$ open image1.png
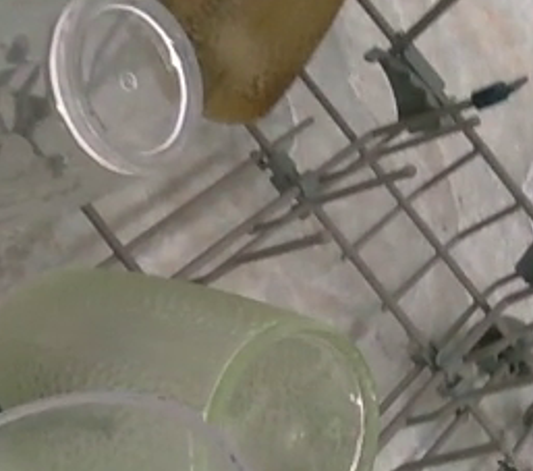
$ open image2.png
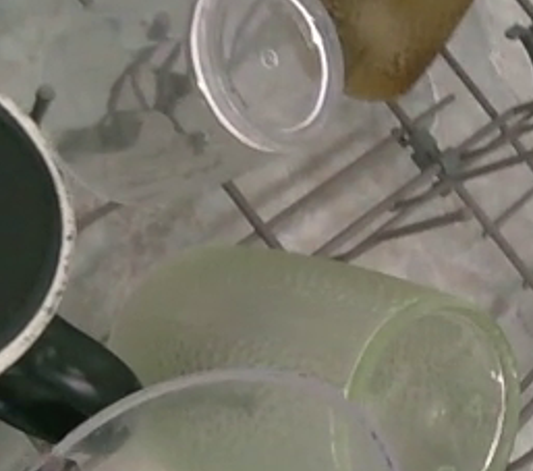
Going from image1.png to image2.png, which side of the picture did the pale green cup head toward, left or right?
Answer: right
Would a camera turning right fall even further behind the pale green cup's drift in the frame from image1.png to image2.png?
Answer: no
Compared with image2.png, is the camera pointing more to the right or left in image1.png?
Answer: right
